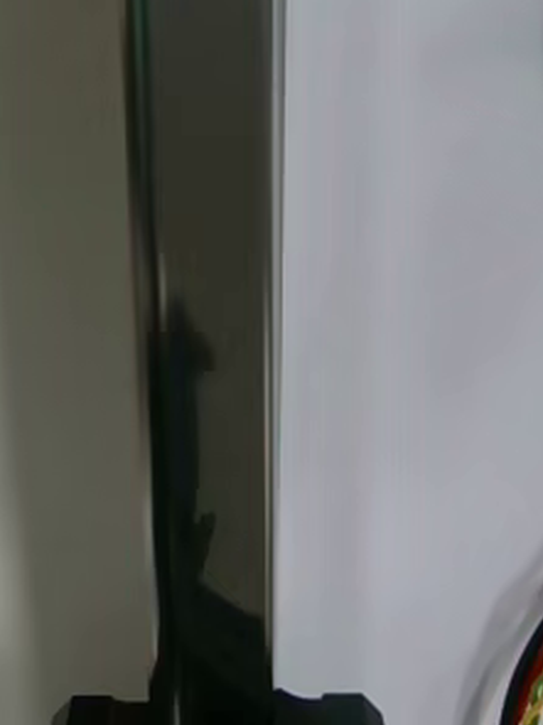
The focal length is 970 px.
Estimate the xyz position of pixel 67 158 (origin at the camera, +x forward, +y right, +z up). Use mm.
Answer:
(105, -23, 22)

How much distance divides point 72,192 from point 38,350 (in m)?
0.02

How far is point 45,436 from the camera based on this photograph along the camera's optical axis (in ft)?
0.39

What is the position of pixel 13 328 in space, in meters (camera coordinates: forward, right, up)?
(0.110, -0.030, 0.004)

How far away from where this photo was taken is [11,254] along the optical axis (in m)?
0.11

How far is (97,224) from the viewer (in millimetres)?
109

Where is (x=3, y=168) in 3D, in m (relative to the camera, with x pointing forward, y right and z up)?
(0.102, -0.029, 0.021)

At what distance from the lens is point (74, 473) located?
0.12m

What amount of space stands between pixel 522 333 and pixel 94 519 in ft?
0.21

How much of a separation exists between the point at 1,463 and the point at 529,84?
83 mm

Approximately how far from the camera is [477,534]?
15.5 cm

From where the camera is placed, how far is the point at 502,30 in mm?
121

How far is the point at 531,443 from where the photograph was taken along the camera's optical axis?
0.497 ft

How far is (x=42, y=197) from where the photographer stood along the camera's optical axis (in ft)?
0.34

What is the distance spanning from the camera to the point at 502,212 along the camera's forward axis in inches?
5.22
